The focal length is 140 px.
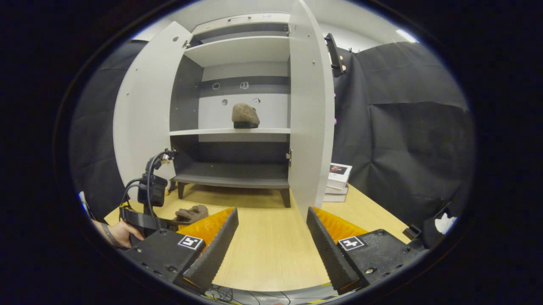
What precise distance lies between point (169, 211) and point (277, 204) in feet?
1.40

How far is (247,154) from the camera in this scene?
2.208 ft

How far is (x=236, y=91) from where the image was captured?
2.035ft

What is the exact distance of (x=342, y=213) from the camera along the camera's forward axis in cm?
43.5

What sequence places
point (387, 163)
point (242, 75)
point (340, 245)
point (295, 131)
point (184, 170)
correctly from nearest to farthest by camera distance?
point (340, 245)
point (295, 131)
point (184, 170)
point (242, 75)
point (387, 163)

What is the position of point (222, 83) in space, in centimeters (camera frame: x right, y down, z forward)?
(-26.9, -44.5, 60.6)

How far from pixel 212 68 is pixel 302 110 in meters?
0.69

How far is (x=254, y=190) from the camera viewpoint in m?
0.58

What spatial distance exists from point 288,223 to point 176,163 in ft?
1.62

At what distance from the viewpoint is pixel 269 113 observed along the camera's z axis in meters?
0.65

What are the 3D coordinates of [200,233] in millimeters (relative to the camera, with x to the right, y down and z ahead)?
(-60, 74, 84)

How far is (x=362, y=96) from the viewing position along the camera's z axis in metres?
0.81

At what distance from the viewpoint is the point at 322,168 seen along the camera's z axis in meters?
0.19

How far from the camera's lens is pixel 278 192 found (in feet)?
1.88

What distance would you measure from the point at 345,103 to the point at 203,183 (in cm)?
106.8

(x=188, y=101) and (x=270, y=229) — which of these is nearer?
(x=270, y=229)

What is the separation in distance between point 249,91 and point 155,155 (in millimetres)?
546

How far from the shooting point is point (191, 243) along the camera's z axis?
0.200 feet

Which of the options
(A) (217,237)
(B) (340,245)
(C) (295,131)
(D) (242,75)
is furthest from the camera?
(D) (242,75)

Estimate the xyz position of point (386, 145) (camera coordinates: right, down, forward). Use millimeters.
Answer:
(884, -90, 773)

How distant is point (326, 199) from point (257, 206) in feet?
1.00

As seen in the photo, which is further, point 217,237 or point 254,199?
point 254,199

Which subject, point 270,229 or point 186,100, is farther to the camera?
point 186,100
